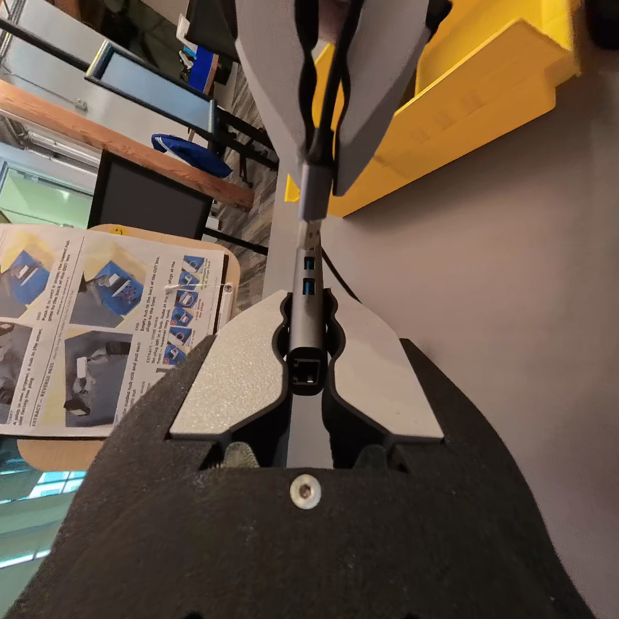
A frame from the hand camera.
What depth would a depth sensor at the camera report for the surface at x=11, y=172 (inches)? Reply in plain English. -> The depth is 117.1 in.
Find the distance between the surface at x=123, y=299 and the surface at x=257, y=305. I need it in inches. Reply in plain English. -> I'd say 14.4 in.
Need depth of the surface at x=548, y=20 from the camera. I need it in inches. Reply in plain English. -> Its depth is about 7.4 in.
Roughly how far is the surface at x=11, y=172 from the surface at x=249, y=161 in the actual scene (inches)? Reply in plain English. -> They're about 106.1 in apart.
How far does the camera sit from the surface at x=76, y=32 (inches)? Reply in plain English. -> About 150.6 in.
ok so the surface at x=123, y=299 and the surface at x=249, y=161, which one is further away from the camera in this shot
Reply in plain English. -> The surface at x=249, y=161 is the farther one.
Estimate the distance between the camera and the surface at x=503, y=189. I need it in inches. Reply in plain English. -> It's roughly 9.5 in from the lens.
